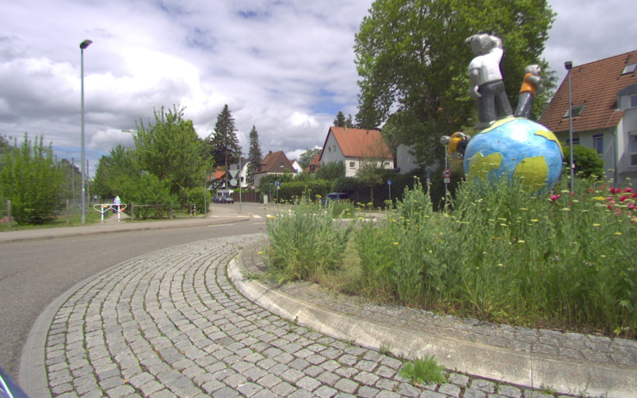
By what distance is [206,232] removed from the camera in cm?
1599

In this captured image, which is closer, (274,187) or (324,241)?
(324,241)

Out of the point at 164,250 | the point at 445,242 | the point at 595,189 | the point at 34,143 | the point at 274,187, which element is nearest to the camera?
the point at 445,242

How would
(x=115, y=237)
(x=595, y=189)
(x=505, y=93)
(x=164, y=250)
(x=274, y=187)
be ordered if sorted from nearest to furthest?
(x=595, y=189)
(x=505, y=93)
(x=164, y=250)
(x=115, y=237)
(x=274, y=187)

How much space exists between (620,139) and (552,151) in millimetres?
24075

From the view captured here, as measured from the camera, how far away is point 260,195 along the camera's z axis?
6781 cm

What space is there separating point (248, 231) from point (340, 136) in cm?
4587

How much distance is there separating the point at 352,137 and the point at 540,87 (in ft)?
175

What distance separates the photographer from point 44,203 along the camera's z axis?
17.7m

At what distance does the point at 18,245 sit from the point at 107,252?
4.07 meters

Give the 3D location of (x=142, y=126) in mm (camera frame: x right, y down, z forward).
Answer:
(-10856, -4354, 22877)

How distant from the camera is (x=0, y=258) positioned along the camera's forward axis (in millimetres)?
9013

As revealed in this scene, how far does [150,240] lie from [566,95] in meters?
32.9

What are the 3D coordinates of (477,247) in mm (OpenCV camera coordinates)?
(1868, 551, 4580)

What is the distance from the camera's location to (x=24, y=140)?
604 inches

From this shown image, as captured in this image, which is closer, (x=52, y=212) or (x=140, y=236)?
(x=140, y=236)

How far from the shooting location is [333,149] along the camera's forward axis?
60538 millimetres

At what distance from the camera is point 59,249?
1062 cm

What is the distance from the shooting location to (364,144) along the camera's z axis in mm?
61455

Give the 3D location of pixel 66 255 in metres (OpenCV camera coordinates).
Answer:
(-6.53, 1.42, 9.63)

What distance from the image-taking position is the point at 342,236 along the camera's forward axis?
547 centimetres

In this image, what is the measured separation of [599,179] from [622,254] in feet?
7.64

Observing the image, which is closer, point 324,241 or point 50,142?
point 324,241
